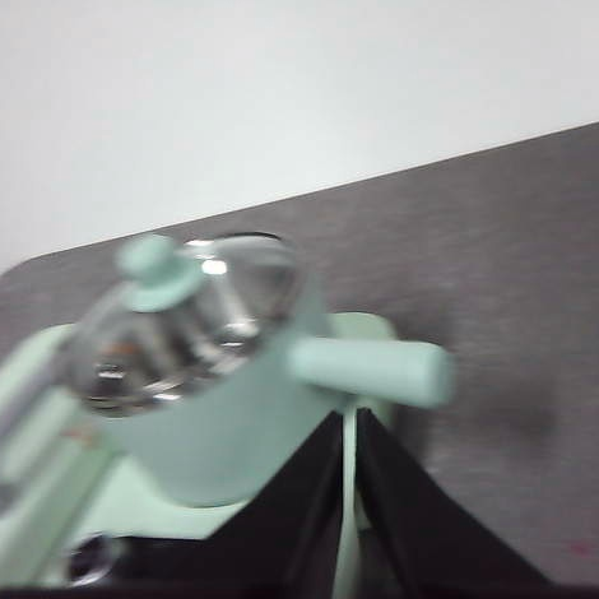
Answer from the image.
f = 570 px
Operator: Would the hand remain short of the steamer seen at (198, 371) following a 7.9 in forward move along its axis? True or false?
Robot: false
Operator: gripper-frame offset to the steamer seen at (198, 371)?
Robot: Go 74 mm left, 68 mm down and 148 mm forward.
